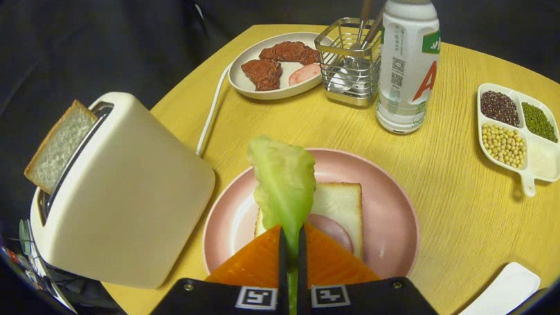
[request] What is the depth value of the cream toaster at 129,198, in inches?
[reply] 6.1 inches
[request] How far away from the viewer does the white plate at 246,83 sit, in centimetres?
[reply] 34.7 centimetres
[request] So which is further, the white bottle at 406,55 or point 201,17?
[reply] point 201,17
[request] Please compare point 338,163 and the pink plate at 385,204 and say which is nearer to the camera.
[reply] the pink plate at 385,204
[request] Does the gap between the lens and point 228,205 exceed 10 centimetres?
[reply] yep
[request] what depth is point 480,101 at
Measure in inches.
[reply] 7.5 inches
